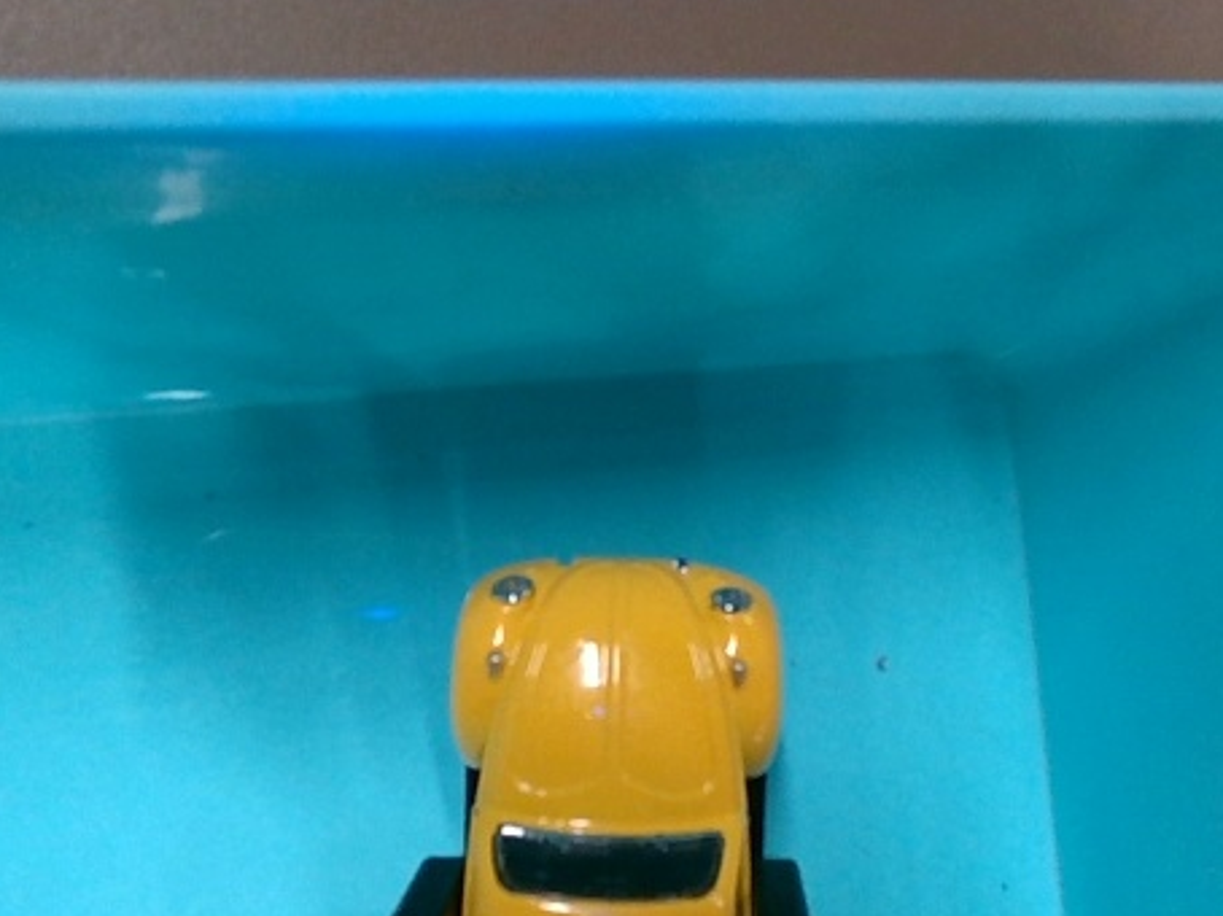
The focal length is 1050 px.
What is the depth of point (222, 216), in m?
0.127
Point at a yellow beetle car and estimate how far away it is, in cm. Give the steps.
Position in the image: (604, 893)
Endpoints: (466, 870), (751, 872)
Size in pixels = √((751 − 466)² + (872 − 870)²) = 285 px
Actual size ≈ 3.9 cm
Distance from the camera = focal length × actual size ÷ size in pixels = 1050 × 3.9 ÷ 285 = 14.4 cm
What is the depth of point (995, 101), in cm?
12.4
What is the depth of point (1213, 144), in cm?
13.7
